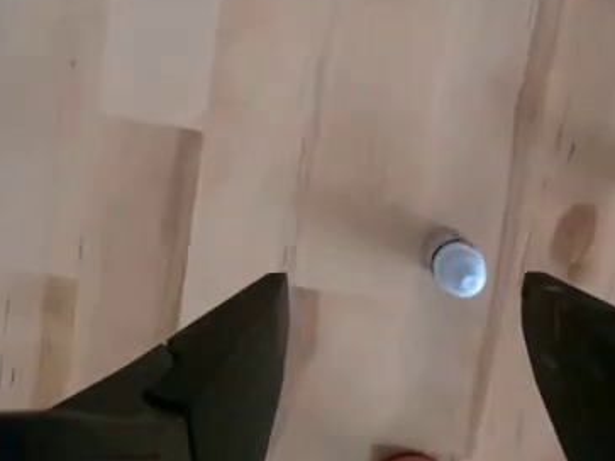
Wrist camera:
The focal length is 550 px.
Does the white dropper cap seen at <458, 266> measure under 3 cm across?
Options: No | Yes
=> Yes
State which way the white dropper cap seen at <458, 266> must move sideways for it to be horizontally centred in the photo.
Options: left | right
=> left
